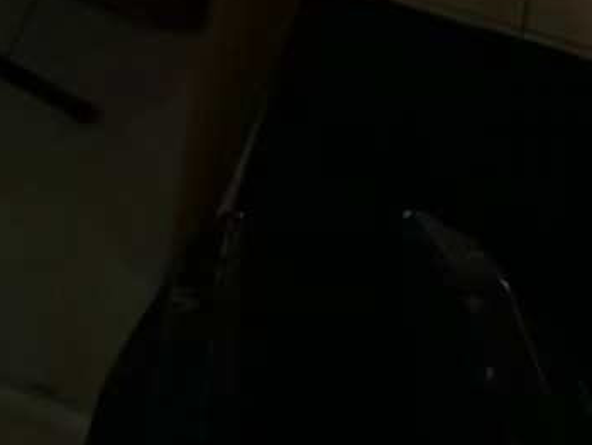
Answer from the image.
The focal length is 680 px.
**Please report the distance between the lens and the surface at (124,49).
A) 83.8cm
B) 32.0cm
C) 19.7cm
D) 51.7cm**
A

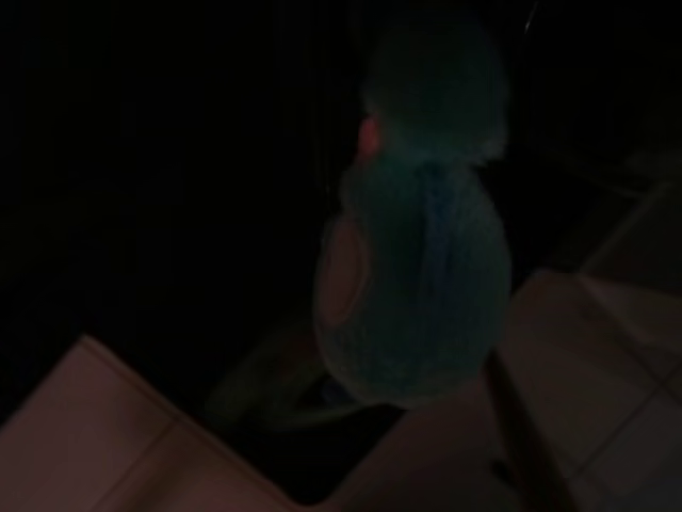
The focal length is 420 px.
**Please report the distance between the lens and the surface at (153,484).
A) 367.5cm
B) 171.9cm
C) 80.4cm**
C

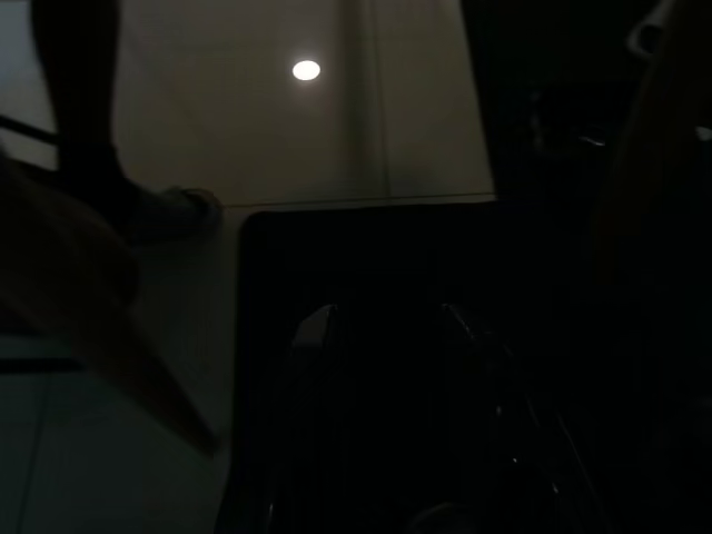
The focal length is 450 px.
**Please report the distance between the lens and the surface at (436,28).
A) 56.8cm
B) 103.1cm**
B

